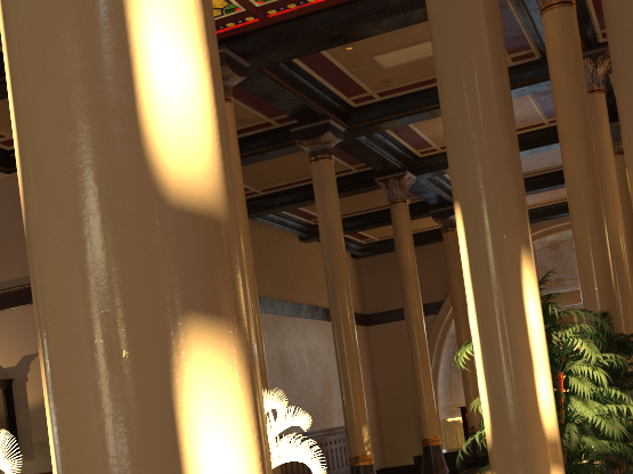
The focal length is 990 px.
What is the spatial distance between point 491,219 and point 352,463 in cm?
1004

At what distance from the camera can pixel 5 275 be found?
16043 millimetres

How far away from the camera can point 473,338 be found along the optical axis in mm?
4807

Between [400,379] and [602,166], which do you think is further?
[400,379]

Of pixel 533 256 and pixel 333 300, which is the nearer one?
pixel 533 256

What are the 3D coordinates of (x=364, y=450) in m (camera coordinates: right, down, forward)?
(0.75, 3.11, 14.19)

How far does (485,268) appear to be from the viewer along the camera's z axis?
4741mm

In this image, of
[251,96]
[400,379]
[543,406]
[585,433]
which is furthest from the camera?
[400,379]

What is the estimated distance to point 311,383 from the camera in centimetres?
2310

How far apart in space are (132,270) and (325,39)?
10.8 m

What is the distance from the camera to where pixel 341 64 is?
45.1ft

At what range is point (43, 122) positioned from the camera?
156 cm

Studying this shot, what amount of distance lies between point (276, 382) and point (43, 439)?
6.75 meters

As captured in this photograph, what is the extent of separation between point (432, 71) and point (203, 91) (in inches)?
520

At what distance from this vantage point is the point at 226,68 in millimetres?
11779

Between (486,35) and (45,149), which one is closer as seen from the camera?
(45,149)

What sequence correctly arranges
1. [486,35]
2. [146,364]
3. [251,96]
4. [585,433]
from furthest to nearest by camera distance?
[251,96]
[585,433]
[486,35]
[146,364]

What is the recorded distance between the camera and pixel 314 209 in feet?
73.1

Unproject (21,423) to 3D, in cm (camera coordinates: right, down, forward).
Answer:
(-467, 297, 1560)

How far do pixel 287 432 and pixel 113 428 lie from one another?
20189 mm

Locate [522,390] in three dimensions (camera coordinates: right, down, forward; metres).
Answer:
(0.98, 0.72, 4.60)

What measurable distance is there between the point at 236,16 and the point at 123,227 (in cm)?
1048

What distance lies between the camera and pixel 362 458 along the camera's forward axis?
14159 millimetres
